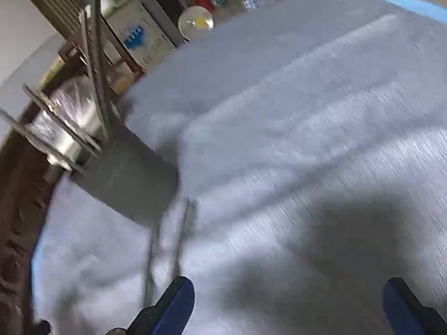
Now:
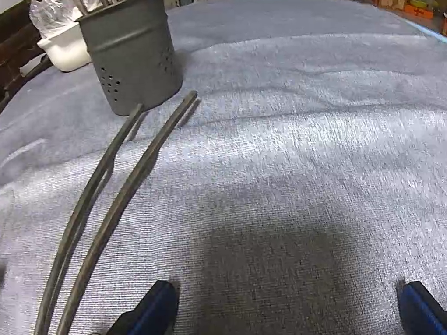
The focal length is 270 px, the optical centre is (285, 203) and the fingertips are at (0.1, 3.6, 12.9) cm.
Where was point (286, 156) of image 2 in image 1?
[272, 250]
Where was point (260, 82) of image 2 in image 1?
[240, 162]
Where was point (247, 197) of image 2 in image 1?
[250, 294]
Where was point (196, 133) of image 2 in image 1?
[200, 242]
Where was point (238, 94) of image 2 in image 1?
[224, 184]
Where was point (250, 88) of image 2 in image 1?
[232, 172]
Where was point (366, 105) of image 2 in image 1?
[335, 159]
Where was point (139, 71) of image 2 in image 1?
[139, 194]
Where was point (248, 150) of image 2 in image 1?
[242, 252]
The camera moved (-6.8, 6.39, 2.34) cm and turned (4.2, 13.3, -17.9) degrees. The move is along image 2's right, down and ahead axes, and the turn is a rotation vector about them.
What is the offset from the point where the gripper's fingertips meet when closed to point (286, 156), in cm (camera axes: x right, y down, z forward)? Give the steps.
Match in image 1: (272, 250)
Lens distortion: small
Without the rotation = (272, 250) rotated by (-4.2, -13.3, 17.9) degrees = (189, 256)
Parallax in y = 256 - 156 = 100 px
Pixels from centre = 256 - 203 = 53 px
Depth = (focal length × move down - pixels from centre × move ahead) / parallax = (270 × 6.39 - 53 × 2.34) / 100 = (1725.3 - 124.02) / 100 = 1601.28 / 100 = 16.0 cm
Right of the camera = (x - centre x) × depth / focal length = (286 - 285) × 16.0 / 270 = 0.1 cm
Down from the camera = (y - centre y) × depth / focal length = (156 - 203) × 16.0 / 270 = -2.8 cm
Offset = (right, down, depth) - fingertips = (0.1, -2.8, 16.0) - (0.1, 3.6, 12.9) = (0.0, -6.4, 3.1) cm
Is that point where the fingertips would close? no
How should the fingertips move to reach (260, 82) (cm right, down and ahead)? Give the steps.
Match in image 1: (240, 162)
Lens distortion: too large to triangulate
Depth ≈ 22.3 cm
Right of the camera ≈ -2.3 cm
Down from the camera ≈ -10.7 cm
Offset = (right, down, depth) - fingertips = (-2.3, -10.7, 22.3) - (0.1, 3.6, 12.9) = (-2.4, -14.3, 9.4) cm
Is that point where the fingertips would close? no
